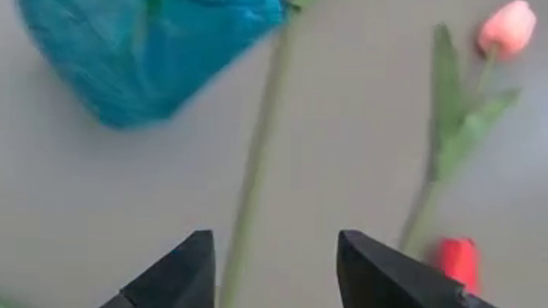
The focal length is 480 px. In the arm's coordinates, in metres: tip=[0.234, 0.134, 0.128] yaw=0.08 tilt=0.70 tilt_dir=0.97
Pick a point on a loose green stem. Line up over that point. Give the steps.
Loose green stem: at (253, 159)
Where the gripper would land: (127, 261)
Gap right in the picture ≈ 0.066 m
Gap up in the picture ≈ 0.054 m
Picture right, in the arm's axes = (cos(yaw), sin(yaw)) = (cos(0.08), sin(0.08)) = (0.997, 0.080)
Picture up, in the arm's axes = (-sin(yaw), cos(yaw)) = (-0.080, 0.997)
Move = gap right × picture right + gap up × picture up = 0.066 × (0.997, 0.080) + 0.054 × (-0.080, 0.997) = (0.061, 0.059) m
Target = tip + move = (0.234, 0.134) + (0.061, 0.059) = (0.295, 0.193) m
Distance to move = √(0.061² + 0.059²) = 0.085 m
Lined up before moving (within 0.02 m)? 0.085 ≥ 0.02, so no
